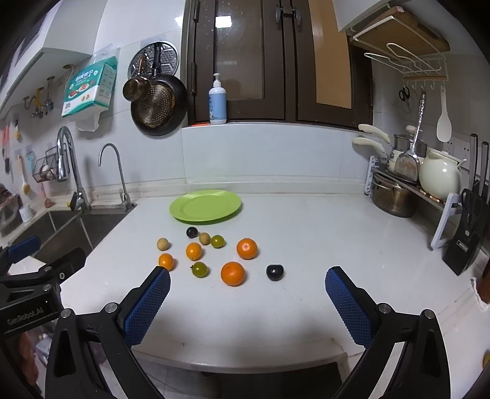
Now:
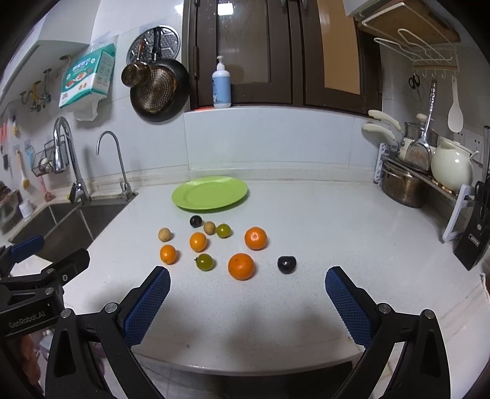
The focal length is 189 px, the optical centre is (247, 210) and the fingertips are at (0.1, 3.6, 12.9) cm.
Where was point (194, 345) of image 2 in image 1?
[190, 343]
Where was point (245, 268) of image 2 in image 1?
[236, 275]
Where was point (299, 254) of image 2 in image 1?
[287, 262]
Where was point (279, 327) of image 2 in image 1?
[267, 328]
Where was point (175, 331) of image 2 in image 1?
[172, 331]
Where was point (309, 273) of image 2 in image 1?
[295, 279]
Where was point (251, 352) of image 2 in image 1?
[241, 350]
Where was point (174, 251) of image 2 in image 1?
[171, 259]
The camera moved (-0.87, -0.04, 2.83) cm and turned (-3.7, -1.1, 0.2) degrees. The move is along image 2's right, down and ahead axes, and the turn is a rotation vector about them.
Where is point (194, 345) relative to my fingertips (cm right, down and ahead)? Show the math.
In image 1: (190, 343)
Lens distortion: too large to triangulate
Depth ≈ 18.2 cm
Right of the camera ≈ -6.5 cm
Down from the camera ≈ 16.4 cm
Offset = (right, down, depth) - fingertips = (-6.5, 16.4, 18.2) - (0.1, 3.6, 12.9) = (-6.6, 12.8, 5.3) cm
Between the fingers? no
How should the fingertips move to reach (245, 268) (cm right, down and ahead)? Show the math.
In image 1: (236, 275)
Lens distortion: small
With the camera's turn undone = (236, 275) rotated by (3.7, 1.1, -0.2) degrees = (240, 262)
Shift in y = 262 - 268 = -6 px, too small to triangulate
Depth ≈ 26.4 cm
Right of the camera = (x - centre x) * depth / focal length = (245 - 247) * 26.4 / 189 = -0.3 cm
Down from the camera = (y - centre y) * depth / focal length = (268 - 210) * 26.4 / 189 = 8.1 cm
Offset = (right, down, depth) - fingertips = (-0.3, 8.1, 26.4) - (0.1, 3.6, 12.9) = (-0.4, 4.5, 13.5) cm
Between the fingers? no
